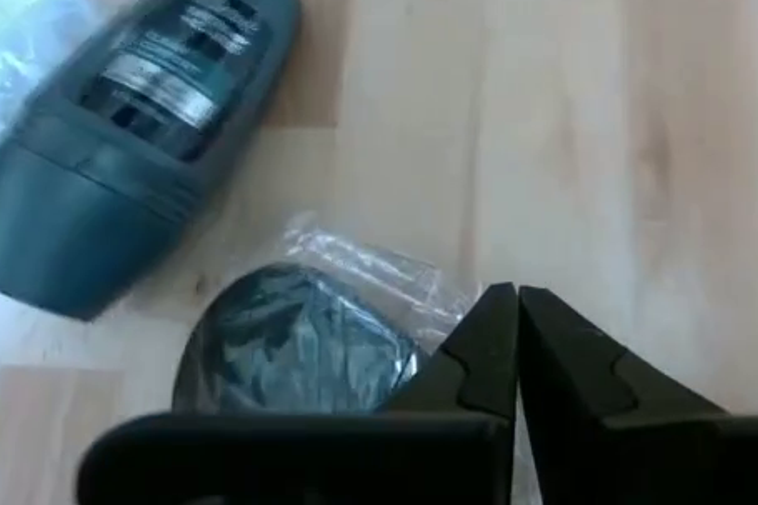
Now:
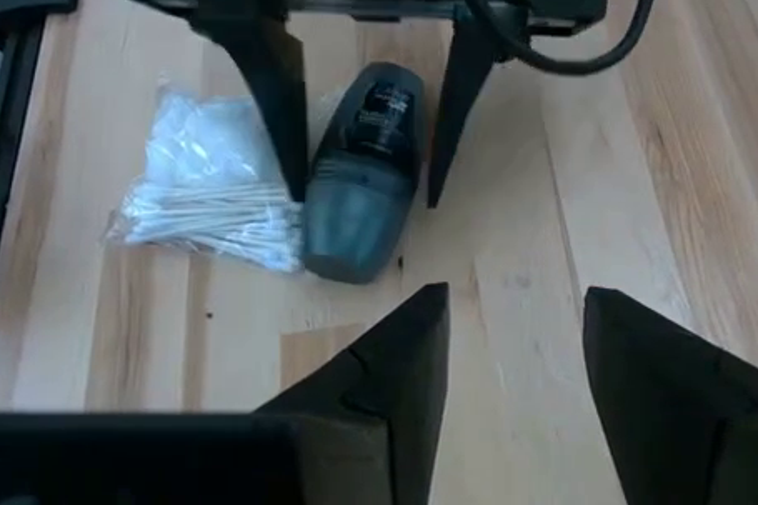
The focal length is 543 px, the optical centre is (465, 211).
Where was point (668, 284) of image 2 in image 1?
hidden
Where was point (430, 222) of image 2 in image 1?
[259, 229]
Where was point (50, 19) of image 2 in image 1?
out of view
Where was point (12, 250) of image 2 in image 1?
out of view
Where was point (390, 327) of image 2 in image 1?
on the gripper
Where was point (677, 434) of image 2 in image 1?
on the gripper
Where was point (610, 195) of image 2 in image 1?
[552, 239]
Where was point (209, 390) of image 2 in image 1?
out of view
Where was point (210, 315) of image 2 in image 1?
out of view
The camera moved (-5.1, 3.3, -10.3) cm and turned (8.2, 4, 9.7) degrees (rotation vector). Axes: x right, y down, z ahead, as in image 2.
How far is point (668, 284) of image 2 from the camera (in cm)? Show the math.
Same point in image 1: hidden, so can't triangulate
Depth: about 23.3 cm
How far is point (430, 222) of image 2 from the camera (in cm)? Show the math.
Same point in image 1: (259, 229)
Lens distortion: small
Without the rotation = (259, 229) rotated by (-8.2, -4, -9.7) degrees = (223, 349)
Parallax in x = 223 - 430 = -207 px
Pixels from centre = 223 - 465 = -242 px
Depth = (focal length * move right - pixels from centre * move ahead) / parallax = (543 * (-5.1) - (-242) * (-10.3)) / (-207) = (-2769.3 - 2492.6) / (-207) = -5261.9 / (-207) = 25.4 cm
